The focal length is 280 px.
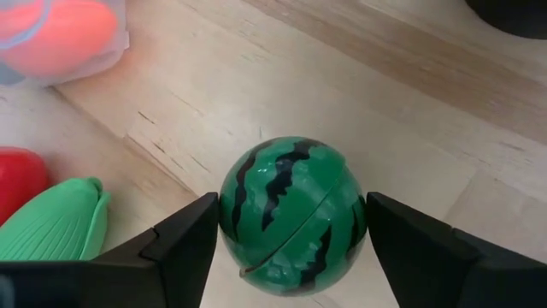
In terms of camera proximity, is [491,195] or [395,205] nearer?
[395,205]

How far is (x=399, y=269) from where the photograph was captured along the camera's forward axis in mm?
84

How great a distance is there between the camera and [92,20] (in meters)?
0.15

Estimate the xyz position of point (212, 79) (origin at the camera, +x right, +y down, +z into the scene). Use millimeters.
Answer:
(-36, -46, 167)

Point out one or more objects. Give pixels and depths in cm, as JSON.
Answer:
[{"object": "dark-green striped ball", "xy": [291, 213], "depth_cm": 8.6}, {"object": "green ribbed toy", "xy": [51, 227], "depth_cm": 14.2}]

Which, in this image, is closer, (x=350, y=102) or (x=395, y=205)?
(x=395, y=205)

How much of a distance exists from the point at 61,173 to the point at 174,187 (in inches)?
3.55

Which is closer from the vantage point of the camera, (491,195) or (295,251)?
(295,251)

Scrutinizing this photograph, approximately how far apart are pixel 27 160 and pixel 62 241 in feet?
0.20

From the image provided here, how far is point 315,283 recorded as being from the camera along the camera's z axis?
9.0 centimetres

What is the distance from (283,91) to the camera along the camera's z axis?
155 millimetres

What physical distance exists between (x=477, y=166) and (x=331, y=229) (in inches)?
3.60

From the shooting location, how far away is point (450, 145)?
5.21 inches

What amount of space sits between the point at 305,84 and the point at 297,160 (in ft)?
0.24

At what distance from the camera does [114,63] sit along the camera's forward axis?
0.597ft

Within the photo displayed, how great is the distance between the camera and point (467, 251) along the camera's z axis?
2.44 inches

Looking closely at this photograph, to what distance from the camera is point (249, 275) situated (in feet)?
0.30

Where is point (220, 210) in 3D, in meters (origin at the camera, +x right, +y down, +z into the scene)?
(-0.019, 0.020, 0.102)
